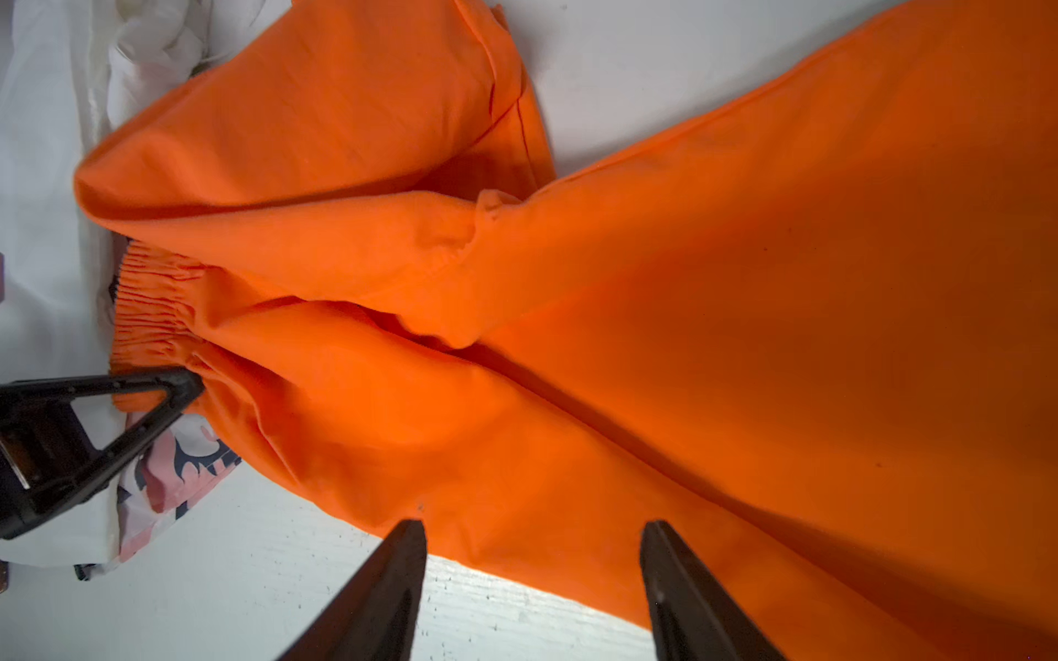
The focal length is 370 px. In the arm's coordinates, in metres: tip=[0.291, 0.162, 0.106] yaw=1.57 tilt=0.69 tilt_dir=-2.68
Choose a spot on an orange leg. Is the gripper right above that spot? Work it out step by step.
Orange leg: pixel (686, 314)
Going straight down, the gripper lands at: (592, 470)
Gap right in the picture ≈ 0.044 m
Gap up in the picture ≈ 0.067 m
Picture right, in the arm's axes = (cos(yaw), sin(yaw)) = (cos(1.57), sin(1.57)) = (0.001, 1.000)
Picture up, in the arm's axes = (-sin(yaw), cos(yaw)) = (-1.000, 0.001)
Move = gap right · picture right + gap up · picture up = 0.044 · (0.001, 1.000) + 0.067 · (-1.000, 0.001) = (-0.067, 0.044) m
New position = tip + move = (0.291, 0.162) + (-0.067, 0.044) = (0.224, 0.206) m
Distance to move = √((-0.067)² + 0.044²) = 0.080 m
Lined up (within 0.02 m)? 0.080 ≥ 0.02, so no
